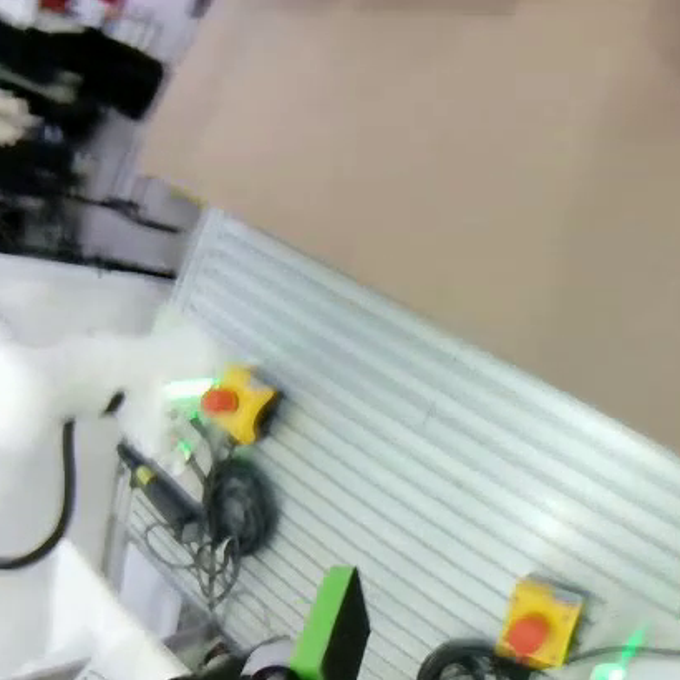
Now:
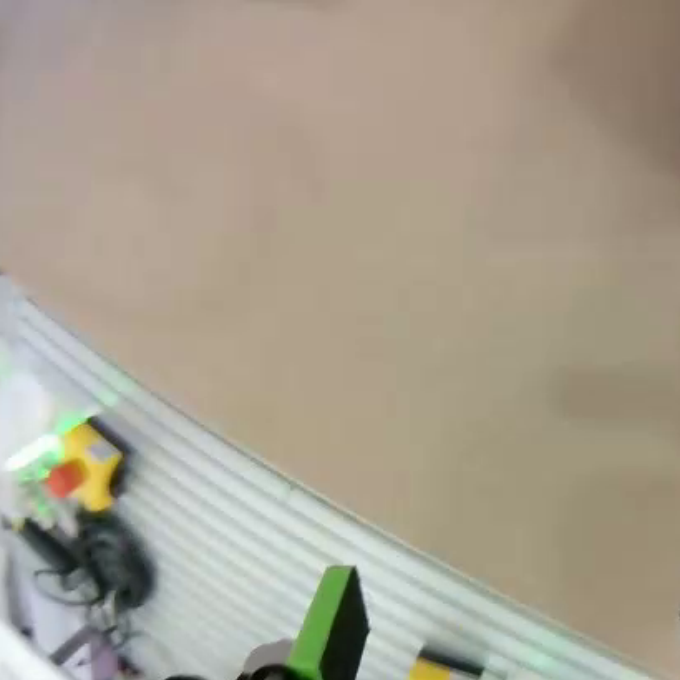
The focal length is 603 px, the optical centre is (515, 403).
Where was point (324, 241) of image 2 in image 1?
[493, 150]
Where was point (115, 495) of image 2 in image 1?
[258, 434]
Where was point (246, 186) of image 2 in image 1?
[439, 123]
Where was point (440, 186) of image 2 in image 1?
[573, 111]
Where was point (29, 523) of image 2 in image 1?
[155, 478]
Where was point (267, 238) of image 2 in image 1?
[452, 153]
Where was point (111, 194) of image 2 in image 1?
[329, 138]
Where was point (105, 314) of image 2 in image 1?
[308, 222]
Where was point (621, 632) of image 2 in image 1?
out of view
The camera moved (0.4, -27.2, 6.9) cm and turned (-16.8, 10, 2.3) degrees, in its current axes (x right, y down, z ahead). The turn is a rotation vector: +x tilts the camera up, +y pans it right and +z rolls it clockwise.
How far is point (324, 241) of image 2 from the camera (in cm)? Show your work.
In image 1: (493, 150)
Lens distortion: too large to triangulate
Depth ≈ 35.6 cm
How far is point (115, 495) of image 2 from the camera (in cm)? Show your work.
In image 1: (258, 434)
Lens distortion: too large to triangulate
Depth ≈ 62.3 cm
